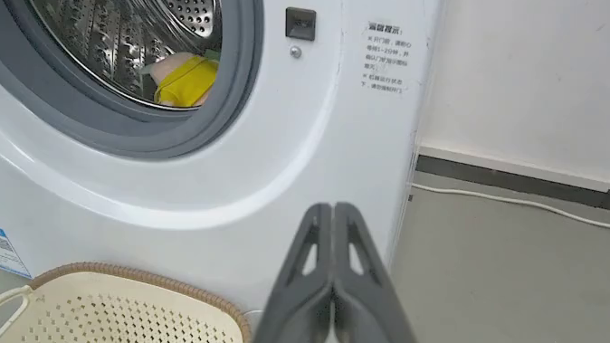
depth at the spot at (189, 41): 68.7 centimeters.
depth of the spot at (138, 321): 60.1 centimeters.
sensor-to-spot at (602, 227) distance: 84.0 centimeters.
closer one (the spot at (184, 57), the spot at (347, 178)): The spot at (347, 178).
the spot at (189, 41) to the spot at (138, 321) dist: 41.7 centimeters.
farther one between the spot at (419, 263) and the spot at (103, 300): The spot at (419, 263).
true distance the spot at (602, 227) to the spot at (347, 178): 73.1 centimeters.
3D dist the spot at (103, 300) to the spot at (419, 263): 50.9 centimeters.
